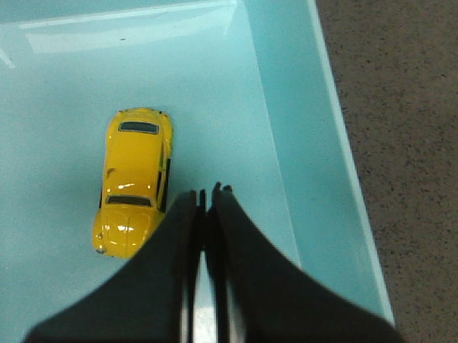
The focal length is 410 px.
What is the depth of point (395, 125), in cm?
33.2
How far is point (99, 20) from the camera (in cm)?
32.8
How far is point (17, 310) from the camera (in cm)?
27.4
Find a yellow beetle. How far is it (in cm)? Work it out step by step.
Location: (129, 217)
Edge pixels: (123, 256), (145, 107)
Size in the image = √((145 - 123)² + (256 - 107)²) = 151 px
Physical size ≈ 10.1 cm
Depth = focal length · physical size / size in the image = 410 · 10.1 / 151 = 27.4 cm
